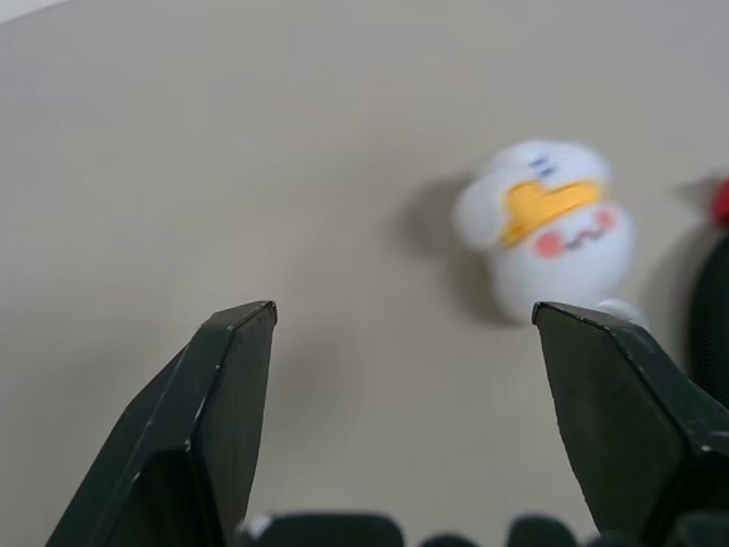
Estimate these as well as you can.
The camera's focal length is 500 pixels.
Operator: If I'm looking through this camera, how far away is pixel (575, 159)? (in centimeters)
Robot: I'd estimate 18.0 cm.
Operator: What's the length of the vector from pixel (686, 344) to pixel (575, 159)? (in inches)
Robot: That's roughly 3.1 in.
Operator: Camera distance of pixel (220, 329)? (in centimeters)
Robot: Roughly 7.7 cm.
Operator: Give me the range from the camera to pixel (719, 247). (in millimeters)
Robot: Roughly 187 mm from the viewpoint.
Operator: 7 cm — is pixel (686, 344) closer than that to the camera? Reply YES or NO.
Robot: NO
